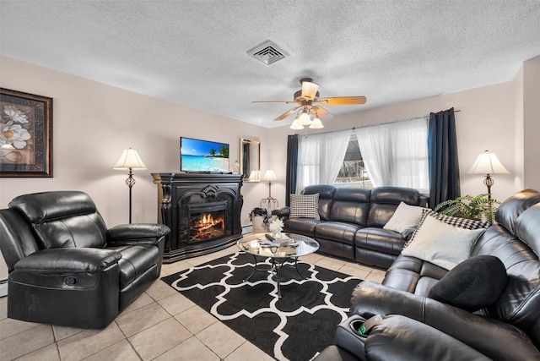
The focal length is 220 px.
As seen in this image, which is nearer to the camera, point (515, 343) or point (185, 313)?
point (515, 343)

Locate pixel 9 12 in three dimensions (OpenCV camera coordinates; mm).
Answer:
(-1980, -1277, 1690)

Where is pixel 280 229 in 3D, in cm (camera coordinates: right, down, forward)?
(13, 60, 271)

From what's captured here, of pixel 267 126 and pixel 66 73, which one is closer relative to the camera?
pixel 66 73

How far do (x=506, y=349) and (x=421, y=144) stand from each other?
3392 millimetres

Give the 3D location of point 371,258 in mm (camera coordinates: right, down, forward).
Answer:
(1323, 1010, 2893)

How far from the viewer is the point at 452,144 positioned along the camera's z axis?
3.20 metres

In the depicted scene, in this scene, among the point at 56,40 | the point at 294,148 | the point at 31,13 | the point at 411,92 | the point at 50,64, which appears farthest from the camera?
the point at 294,148

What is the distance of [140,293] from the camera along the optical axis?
2.12 meters

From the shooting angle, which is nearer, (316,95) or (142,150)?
(316,95)

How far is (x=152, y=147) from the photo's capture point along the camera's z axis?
3.46 meters

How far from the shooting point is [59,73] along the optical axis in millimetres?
2623

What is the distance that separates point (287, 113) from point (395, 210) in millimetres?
2146

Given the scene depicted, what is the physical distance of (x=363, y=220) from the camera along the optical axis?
11.7ft

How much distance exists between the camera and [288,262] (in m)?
3.06

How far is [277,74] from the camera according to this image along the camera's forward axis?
2660 millimetres

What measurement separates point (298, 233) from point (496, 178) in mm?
2824

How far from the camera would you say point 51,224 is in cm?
199

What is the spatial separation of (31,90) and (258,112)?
3.01 meters

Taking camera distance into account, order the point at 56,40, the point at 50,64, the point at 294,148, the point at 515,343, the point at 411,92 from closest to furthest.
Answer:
the point at 515,343
the point at 56,40
the point at 50,64
the point at 411,92
the point at 294,148

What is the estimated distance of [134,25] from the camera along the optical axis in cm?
185

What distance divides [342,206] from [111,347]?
11.1 feet

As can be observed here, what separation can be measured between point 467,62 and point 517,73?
799mm
